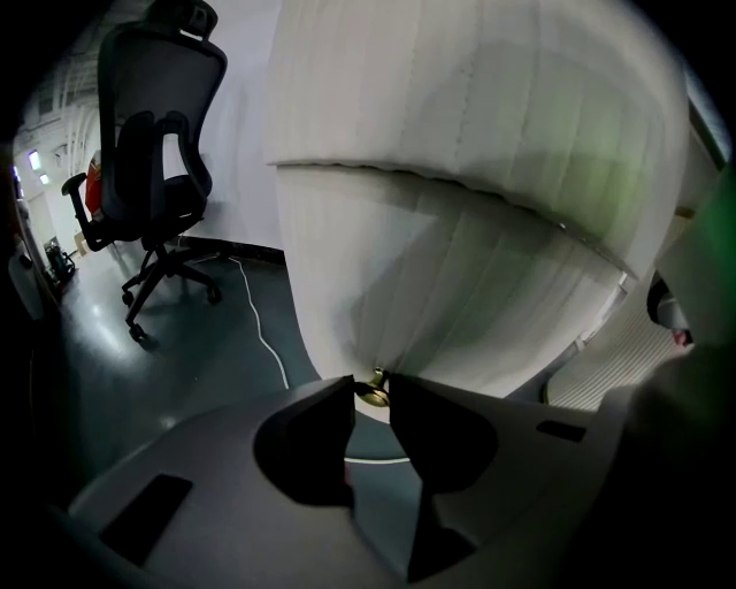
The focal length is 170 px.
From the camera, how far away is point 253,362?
42.7 centimetres

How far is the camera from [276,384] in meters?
0.39

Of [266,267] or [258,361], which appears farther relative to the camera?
[266,267]

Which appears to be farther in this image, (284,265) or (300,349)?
(284,265)

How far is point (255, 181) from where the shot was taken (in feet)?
1.97

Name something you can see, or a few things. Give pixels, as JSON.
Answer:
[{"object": "office chair", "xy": [155, 151]}, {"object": "brass knob", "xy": [373, 392]}]

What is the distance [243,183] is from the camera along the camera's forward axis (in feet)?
2.00

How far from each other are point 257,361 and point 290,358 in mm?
100

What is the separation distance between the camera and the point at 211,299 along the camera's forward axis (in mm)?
553

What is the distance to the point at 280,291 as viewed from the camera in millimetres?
680

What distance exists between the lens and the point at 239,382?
37.3 cm

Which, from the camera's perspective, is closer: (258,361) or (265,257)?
(258,361)

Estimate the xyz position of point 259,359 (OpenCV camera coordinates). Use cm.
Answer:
(-32.3, 19.2, 43.9)

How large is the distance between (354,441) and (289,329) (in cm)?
38.7

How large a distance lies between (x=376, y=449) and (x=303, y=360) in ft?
0.99

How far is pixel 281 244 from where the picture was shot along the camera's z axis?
0.76 m

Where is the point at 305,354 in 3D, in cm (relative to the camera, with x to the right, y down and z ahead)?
(-19.0, 18.1, 48.0)

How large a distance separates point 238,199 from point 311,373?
2.819 feet
